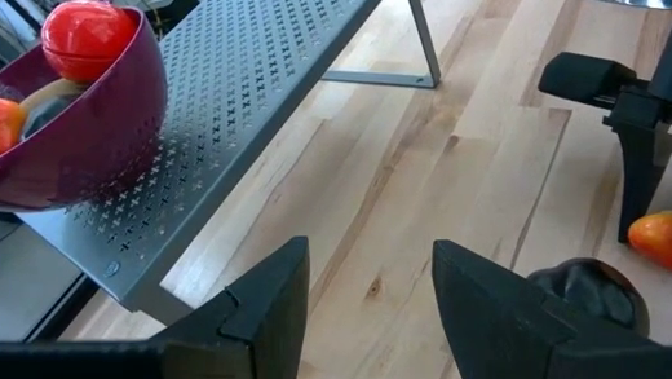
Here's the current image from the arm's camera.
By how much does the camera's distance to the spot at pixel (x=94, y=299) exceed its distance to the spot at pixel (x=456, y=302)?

32.0 centimeters.

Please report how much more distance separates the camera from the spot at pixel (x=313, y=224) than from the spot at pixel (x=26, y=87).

8.3 centimeters.

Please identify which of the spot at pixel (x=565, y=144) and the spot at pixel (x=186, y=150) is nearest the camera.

The spot at pixel (x=186, y=150).

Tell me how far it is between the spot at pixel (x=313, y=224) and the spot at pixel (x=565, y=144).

21.1 centimeters.

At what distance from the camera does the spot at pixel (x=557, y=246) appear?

27.3 centimeters.

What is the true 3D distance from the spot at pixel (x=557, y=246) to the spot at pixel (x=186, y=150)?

24.6 centimeters.

